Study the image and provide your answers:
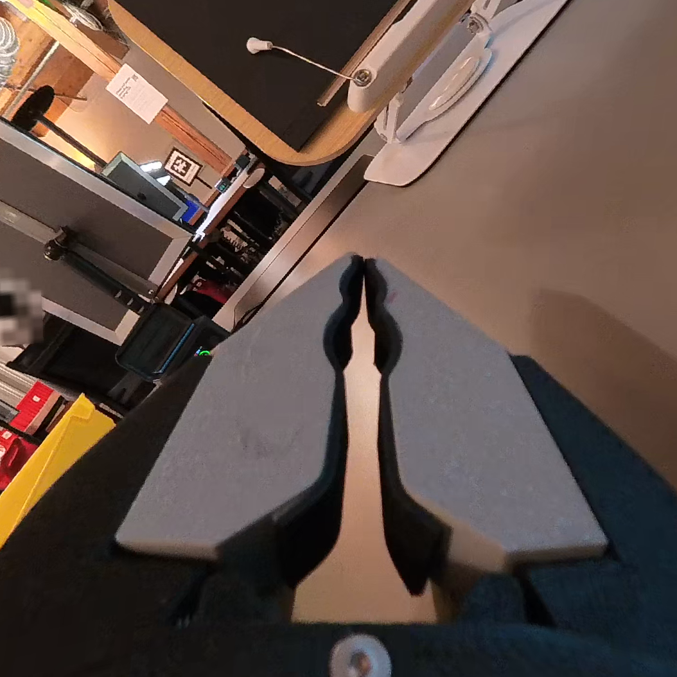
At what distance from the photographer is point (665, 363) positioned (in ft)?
0.493

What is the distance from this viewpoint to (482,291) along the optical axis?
25.0 centimetres

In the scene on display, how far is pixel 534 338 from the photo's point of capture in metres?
0.201

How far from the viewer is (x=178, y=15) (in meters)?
0.373

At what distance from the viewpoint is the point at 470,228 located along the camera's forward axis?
11.64 inches

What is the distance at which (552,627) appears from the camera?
2.28 inches

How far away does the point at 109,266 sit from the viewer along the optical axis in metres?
0.830

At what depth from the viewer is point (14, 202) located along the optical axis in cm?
76.9

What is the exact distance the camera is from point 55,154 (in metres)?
0.743
